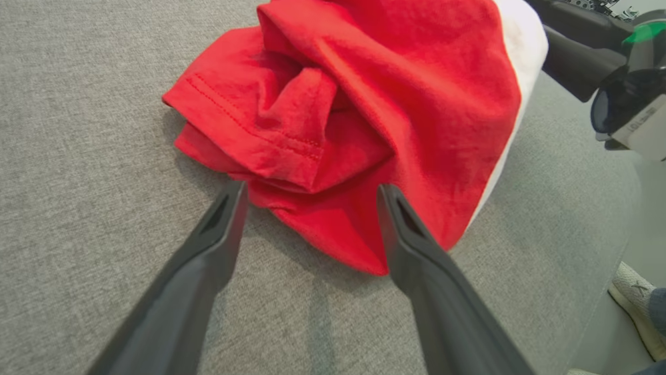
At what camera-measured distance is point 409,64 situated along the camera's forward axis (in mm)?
132

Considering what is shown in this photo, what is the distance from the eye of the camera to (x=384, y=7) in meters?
0.143

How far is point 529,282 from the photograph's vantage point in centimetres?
22.0

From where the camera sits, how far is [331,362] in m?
0.136

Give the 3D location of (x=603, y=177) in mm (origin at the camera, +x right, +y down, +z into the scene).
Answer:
(278, -10, 351)

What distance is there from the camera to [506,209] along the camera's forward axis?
242 mm

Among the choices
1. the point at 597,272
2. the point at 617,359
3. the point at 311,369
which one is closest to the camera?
the point at 311,369

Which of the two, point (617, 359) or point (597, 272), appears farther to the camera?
point (617, 359)

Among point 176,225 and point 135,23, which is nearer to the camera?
point 176,225

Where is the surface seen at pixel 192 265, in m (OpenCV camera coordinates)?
(-0.031, 0.017, 0.069)

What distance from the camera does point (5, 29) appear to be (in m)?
0.147

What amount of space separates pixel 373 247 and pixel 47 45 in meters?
0.198

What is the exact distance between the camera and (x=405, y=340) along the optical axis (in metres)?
0.157

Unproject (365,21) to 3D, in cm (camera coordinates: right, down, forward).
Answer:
(1.5, -7.6, 14.8)

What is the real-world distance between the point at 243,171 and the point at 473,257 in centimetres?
14.9

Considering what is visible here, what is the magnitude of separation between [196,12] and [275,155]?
0.556ft

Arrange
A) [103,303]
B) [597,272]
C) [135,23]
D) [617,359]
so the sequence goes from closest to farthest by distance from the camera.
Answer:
[103,303] < [135,23] < [597,272] < [617,359]

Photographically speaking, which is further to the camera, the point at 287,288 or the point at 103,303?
the point at 287,288

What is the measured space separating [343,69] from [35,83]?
0.148 m

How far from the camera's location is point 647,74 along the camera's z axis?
15.6 centimetres

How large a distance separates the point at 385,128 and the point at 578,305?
0.223 metres

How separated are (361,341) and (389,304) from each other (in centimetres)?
2.4

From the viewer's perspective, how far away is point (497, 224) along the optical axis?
0.228 metres
